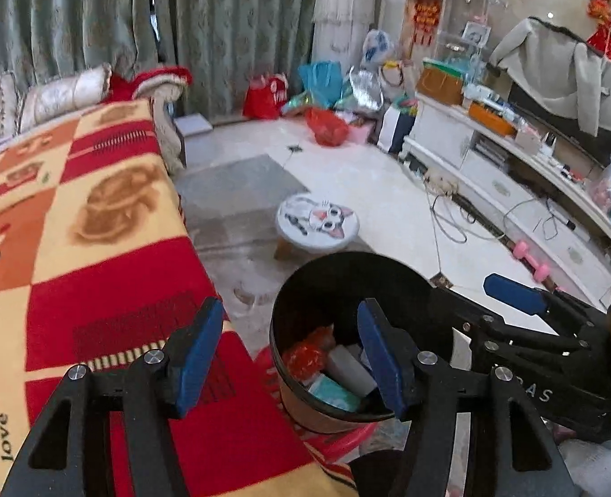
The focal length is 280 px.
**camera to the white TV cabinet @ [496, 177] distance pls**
1156 mm.

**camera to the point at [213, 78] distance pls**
1700 mm.

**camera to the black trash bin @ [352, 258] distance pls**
341 mm.

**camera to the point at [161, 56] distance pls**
1358 mm.

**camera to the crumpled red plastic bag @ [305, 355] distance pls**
358 mm.

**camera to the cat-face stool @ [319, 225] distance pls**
853 mm.

